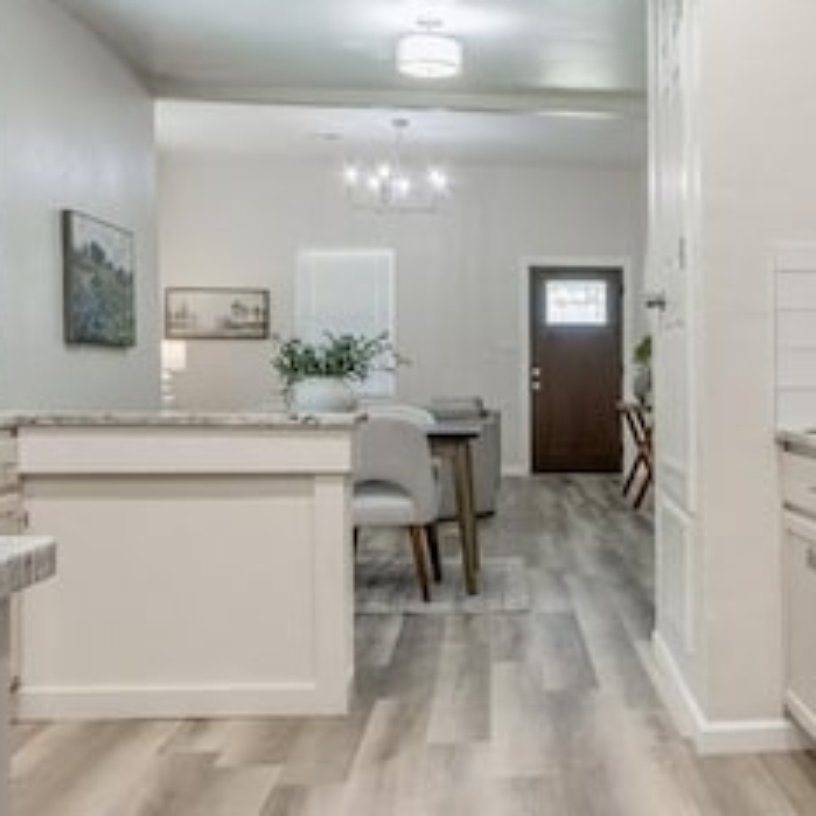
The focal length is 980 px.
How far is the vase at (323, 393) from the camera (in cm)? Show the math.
Edge pixels: (287, 396), (361, 396)
True size ≈ 28.3 cm
Size in pixels = 361 - 287 = 74 px
Depth = focal length × true size / size in pixels = 980 × 28.3 / 74 = 374.8 cm
